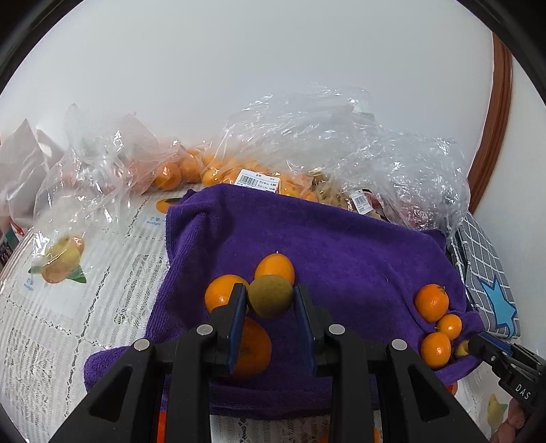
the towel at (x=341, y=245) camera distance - 24.4 cm
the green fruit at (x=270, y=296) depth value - 10.5 cm
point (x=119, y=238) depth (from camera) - 17.5 cm
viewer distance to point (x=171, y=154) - 25.5 cm
